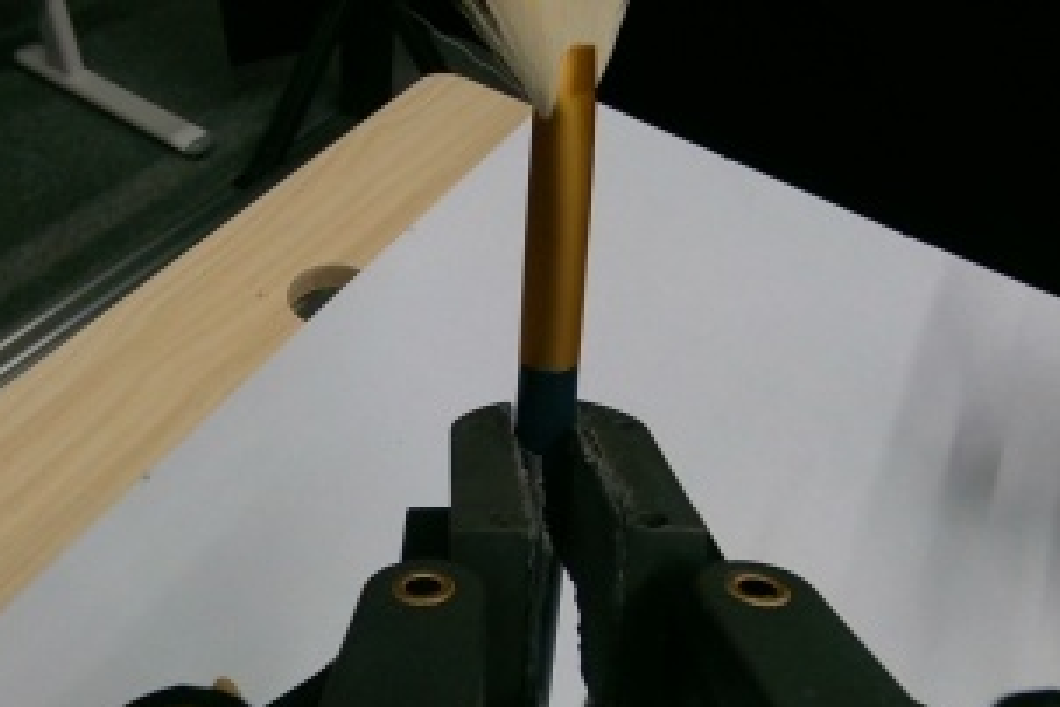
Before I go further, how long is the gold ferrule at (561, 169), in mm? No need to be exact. 36 millimeters
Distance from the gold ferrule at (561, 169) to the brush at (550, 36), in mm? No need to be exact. 14 millimeters
